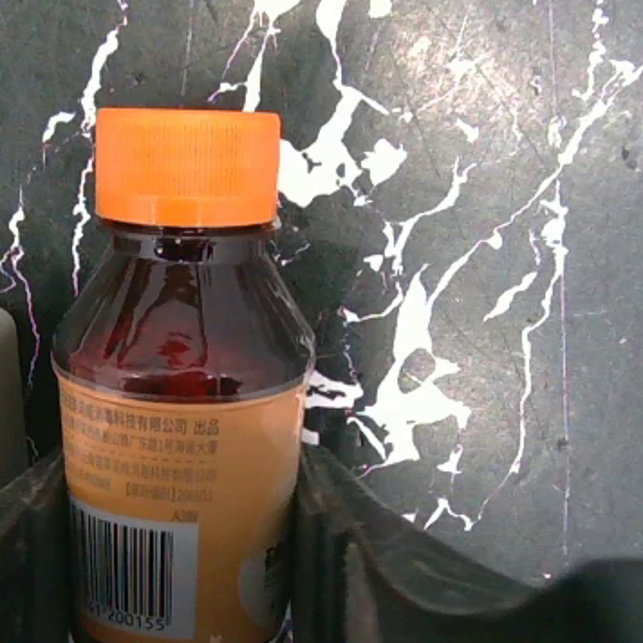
What's the range from the camera to the orange cap near (176, 167), in m? No need to be exact.
Answer:
0.10 metres or so.
Please, the length of the orange cap near (176, 167), in m? No need to be exact.
Answer:
It measures roughly 0.03 metres.
Can the hand, opened 0.04 metres, get around the orange cap near (176, 167)? Reply YES or NO.
Answer:
YES.
